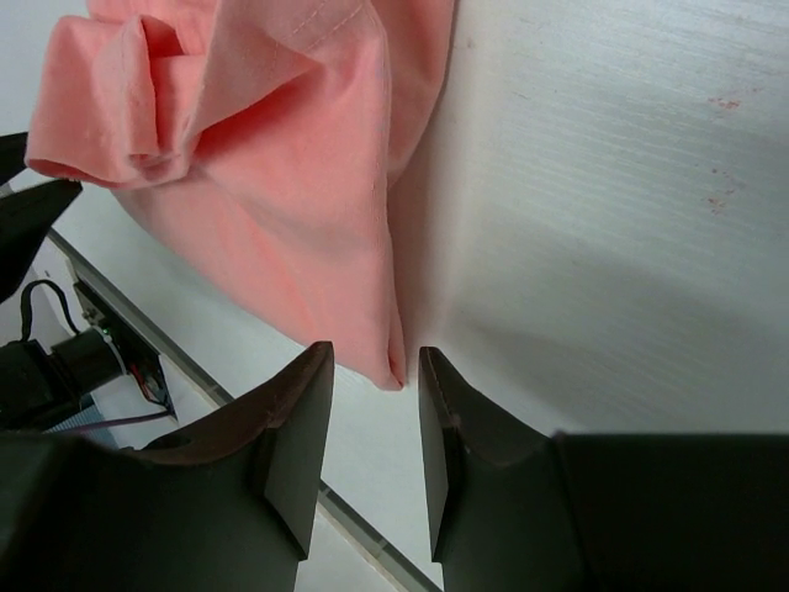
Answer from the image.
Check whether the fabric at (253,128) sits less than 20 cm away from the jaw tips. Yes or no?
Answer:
yes
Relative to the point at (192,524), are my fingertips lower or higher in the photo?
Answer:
higher
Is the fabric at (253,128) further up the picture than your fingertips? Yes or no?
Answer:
yes
